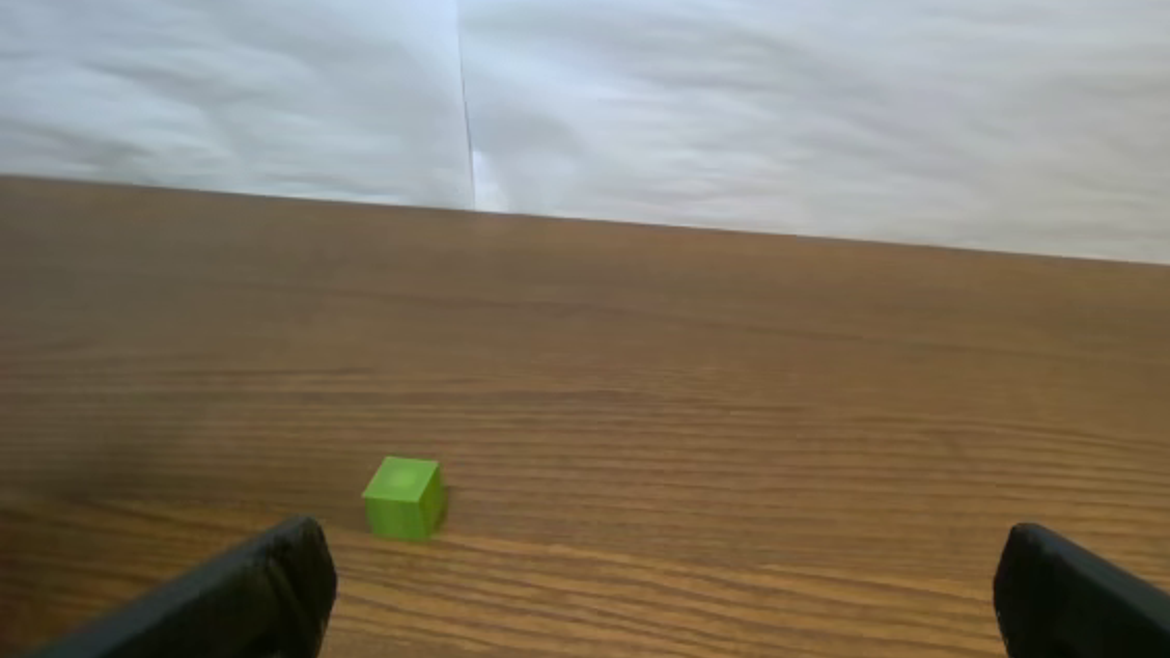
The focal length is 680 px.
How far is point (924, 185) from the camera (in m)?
0.596
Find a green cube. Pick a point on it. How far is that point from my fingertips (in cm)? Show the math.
Where the fingertips would meet: pixel (662, 558), depth: about 9.9 cm
Green cube: pixel (403, 495), depth: about 30.2 cm
Forward = object depth - fingertip depth = 30.2 - 9.9 = 20.3 cm
Right of the fingertips: about -11.5 cm
Down from the fingertips: about 3.4 cm
Distance = sqrt(forward^2 + right^2 + down^2) = sqrt(20.3^2 + (-11.5)^2 + 3.4^2) = 23.6 cm
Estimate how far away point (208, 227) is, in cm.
59.6
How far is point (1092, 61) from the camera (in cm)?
52.8
